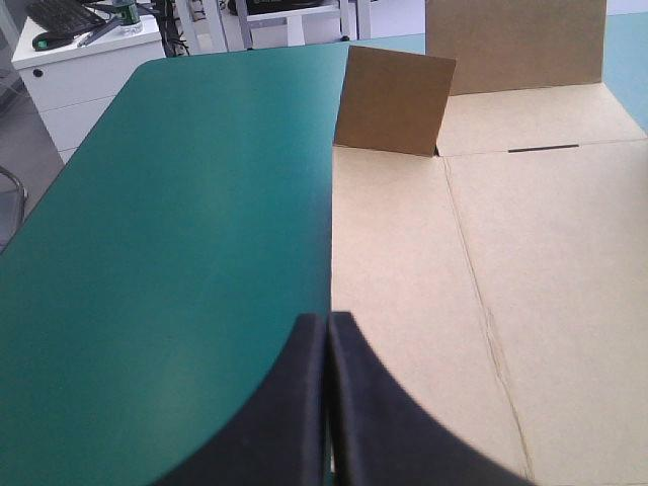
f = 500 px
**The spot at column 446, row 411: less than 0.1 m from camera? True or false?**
false

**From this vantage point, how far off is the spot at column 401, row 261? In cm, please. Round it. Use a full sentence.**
In camera coordinates, the spot at column 401, row 261 has a depth of 37 cm.

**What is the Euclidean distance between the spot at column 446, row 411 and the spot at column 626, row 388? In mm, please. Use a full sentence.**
The straight-line distance between the spot at column 446, row 411 and the spot at column 626, row 388 is 99 mm.

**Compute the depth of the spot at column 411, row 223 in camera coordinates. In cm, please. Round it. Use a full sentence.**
The spot at column 411, row 223 has a depth from the camera of 40 cm.

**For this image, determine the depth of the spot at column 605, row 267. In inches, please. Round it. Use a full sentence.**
The spot at column 605, row 267 has a depth from the camera of 14 in.

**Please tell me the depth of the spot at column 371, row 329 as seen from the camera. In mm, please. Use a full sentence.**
From where the picture was taken, the spot at column 371, row 329 is about 324 mm away.

